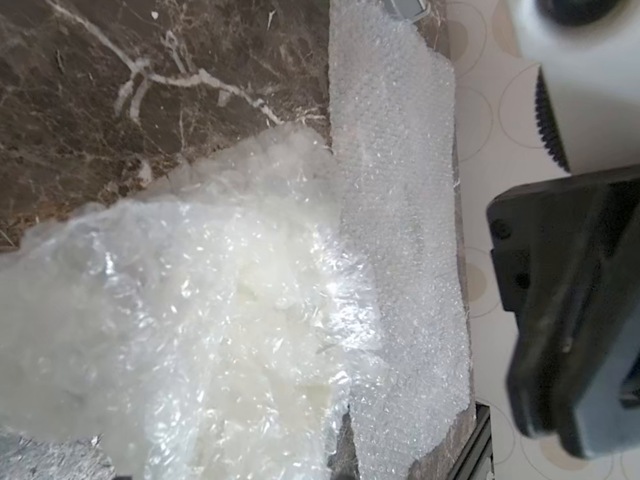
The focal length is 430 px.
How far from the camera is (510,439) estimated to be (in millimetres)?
715

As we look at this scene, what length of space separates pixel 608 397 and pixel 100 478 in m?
0.18

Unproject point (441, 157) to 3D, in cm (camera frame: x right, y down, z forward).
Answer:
(13.7, -9.1, 55.8)

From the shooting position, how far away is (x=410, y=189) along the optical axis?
47.6cm

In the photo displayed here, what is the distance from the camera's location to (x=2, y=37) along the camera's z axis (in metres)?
0.14

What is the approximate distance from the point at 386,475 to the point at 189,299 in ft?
1.15

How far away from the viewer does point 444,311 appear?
546 mm

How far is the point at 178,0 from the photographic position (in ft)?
0.72

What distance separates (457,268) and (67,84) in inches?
20.75

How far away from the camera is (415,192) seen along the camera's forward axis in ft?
1.60

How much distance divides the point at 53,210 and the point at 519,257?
0.18 m

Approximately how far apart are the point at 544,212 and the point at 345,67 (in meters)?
0.24

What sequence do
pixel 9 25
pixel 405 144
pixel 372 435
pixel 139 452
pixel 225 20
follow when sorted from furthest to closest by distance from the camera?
1. pixel 405 144
2. pixel 372 435
3. pixel 225 20
4. pixel 9 25
5. pixel 139 452

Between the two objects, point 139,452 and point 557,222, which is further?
point 557,222

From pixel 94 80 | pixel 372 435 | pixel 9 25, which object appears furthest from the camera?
pixel 372 435

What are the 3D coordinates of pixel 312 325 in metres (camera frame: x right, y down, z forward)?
(-0.005, 0.035, 0.189)

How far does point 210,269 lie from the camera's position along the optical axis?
11.6 centimetres

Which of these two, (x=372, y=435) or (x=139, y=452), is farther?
(x=372, y=435)

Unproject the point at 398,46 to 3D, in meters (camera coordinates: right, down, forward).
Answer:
(0.068, -0.171, 0.436)

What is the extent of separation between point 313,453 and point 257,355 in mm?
42

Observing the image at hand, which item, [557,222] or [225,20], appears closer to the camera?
[557,222]

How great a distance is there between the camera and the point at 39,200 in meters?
0.15

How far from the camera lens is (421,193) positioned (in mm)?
501
